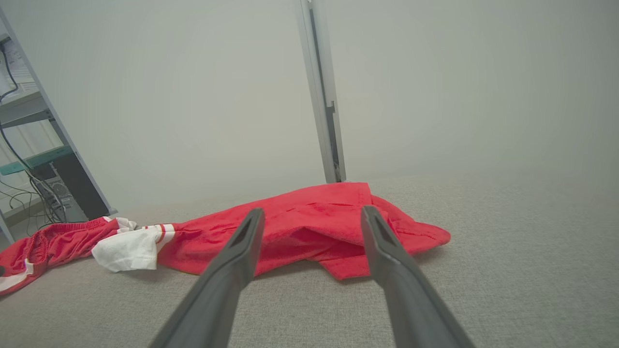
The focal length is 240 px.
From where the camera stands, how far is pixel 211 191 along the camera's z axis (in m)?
0.886

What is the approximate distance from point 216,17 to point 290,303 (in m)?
0.746

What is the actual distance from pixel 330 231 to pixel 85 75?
3.342ft

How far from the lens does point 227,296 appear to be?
0.068m

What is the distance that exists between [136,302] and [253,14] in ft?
2.281

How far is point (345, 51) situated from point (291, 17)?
0.165 metres

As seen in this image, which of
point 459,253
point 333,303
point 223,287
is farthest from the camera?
point 459,253

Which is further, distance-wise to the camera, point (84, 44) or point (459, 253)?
point (84, 44)

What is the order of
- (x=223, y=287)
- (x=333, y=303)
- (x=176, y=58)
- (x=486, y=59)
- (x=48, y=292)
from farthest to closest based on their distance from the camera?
(x=176, y=58), (x=486, y=59), (x=48, y=292), (x=333, y=303), (x=223, y=287)

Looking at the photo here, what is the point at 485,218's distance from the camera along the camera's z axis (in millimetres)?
300

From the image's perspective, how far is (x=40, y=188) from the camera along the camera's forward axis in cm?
142.0

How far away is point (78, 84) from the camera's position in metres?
0.779

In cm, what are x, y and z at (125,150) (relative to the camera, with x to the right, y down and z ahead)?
(-67.6, -15.3, 86.6)

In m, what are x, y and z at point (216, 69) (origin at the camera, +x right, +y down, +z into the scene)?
(-0.271, -0.361, 0.695)

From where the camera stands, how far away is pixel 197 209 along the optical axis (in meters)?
0.493

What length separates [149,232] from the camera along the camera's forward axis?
11.58 inches

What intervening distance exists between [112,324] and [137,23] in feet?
2.659

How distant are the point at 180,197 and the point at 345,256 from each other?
2.827 feet

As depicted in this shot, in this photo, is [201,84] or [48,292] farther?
[201,84]

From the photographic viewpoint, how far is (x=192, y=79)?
718 millimetres

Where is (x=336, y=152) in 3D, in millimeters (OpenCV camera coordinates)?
(88, -128, 767)

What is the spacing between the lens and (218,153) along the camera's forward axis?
0.812 meters

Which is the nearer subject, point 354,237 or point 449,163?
point 354,237
